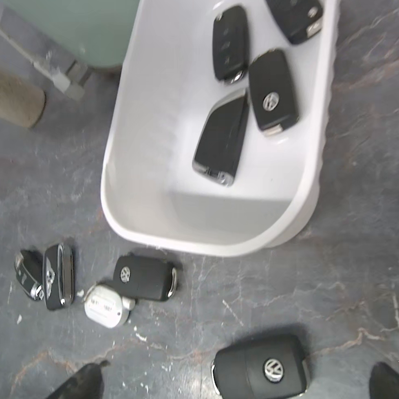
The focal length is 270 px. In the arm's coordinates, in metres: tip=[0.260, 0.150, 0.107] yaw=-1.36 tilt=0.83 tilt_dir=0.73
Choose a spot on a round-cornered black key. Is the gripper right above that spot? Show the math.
Round-cornered black key: pixel (260, 370)
Spot straight below the gripper: (310, 328)
Error right in the image: about -0.029 m
Error up in the image: about -0.024 m
Image right, in the arm's axes = (cos(yaw), sin(yaw)) = (cos(-1.36), sin(-1.36)) = (0.209, -0.978)
Image up, in the arm's axes = (-sin(yaw), cos(yaw)) = (0.978, 0.209)
Move = error right * image right + error up * image up = -0.029 * (0.209, -0.978) + (-0.024) * (0.978, 0.209) = (-0.030, 0.023) m
Target = tip + move = (0.260, 0.150) + (-0.030, 0.023) = (0.230, 0.173) m
Distance to move = sqrt((-0.030)^2 + 0.023^2) = 0.038 m
Lined up (within 0.02 m)? 0.038 >= 0.02, so no
